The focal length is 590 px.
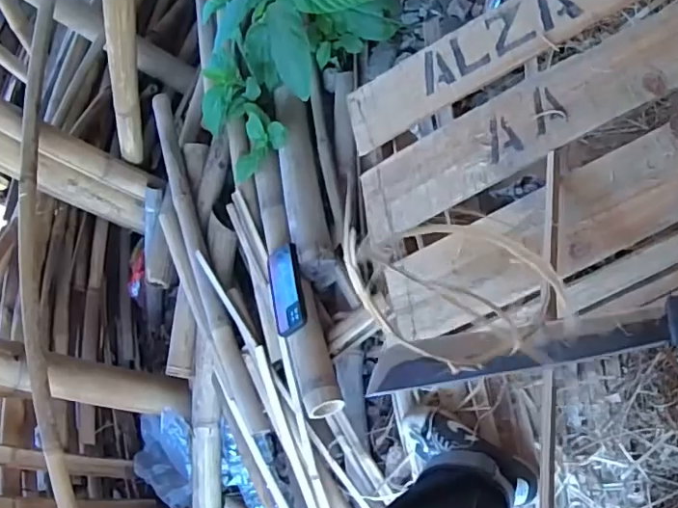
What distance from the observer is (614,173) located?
1.673ft

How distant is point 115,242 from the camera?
5.733 feet

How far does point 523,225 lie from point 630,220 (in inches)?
4.15

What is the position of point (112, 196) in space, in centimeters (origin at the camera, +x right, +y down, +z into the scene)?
(-61.3, -13.3, 148.9)

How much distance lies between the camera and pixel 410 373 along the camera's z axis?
21.21 inches

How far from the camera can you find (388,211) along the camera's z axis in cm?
67.2

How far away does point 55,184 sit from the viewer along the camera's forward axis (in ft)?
4.667

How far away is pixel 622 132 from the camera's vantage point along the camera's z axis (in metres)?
0.853

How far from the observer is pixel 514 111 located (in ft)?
1.967

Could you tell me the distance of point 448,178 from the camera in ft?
2.073

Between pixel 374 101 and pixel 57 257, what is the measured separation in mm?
1205

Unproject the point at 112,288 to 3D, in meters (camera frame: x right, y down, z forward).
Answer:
(-0.719, 0.115, 1.760)

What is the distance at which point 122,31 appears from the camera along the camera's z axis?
3.308 ft

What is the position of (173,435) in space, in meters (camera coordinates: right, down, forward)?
(-0.418, 0.423, 1.337)
